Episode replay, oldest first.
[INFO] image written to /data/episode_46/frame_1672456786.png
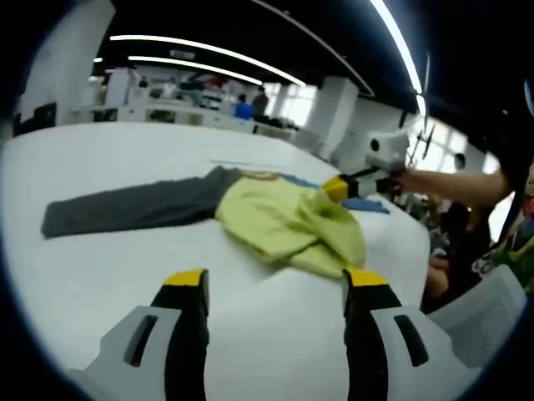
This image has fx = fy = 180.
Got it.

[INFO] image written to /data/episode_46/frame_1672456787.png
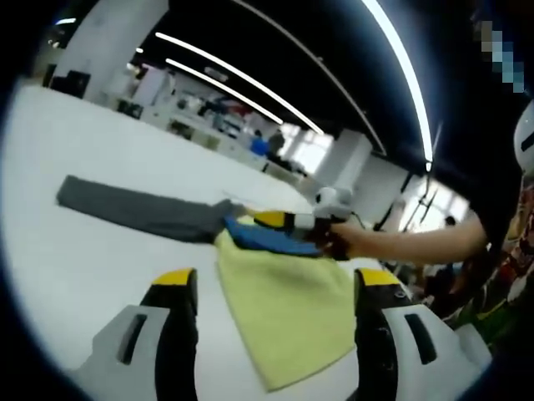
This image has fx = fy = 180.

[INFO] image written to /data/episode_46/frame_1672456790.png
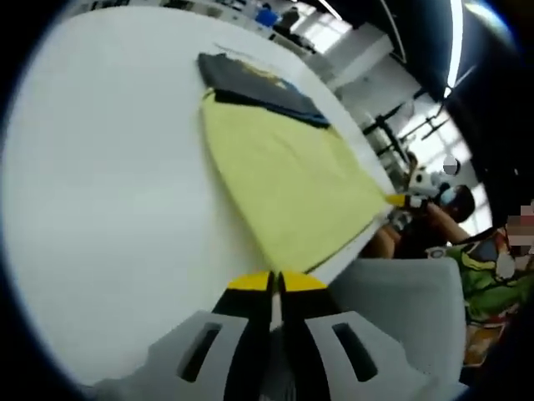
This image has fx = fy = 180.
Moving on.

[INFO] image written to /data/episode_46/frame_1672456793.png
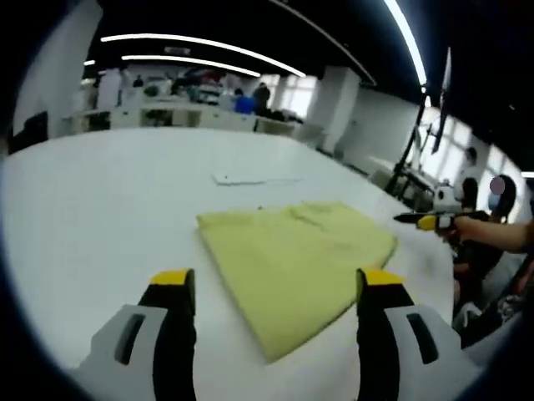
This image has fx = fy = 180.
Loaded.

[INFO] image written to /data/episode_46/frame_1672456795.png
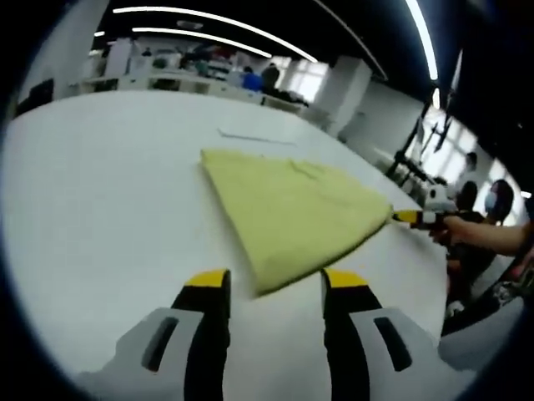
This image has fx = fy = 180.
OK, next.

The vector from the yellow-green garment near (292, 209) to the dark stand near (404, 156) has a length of 0.93 m.
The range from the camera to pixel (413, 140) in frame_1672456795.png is 0.75 m.
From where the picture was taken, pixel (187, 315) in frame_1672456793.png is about 0.07 m away.
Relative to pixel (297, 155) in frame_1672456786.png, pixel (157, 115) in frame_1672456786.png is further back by 2.58 m.
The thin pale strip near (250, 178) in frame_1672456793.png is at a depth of 0.44 m.
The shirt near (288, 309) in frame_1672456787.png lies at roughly 0.23 m from the camera.
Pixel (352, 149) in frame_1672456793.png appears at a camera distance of 4.33 m.
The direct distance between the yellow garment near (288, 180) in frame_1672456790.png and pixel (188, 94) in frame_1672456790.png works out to 0.18 m.
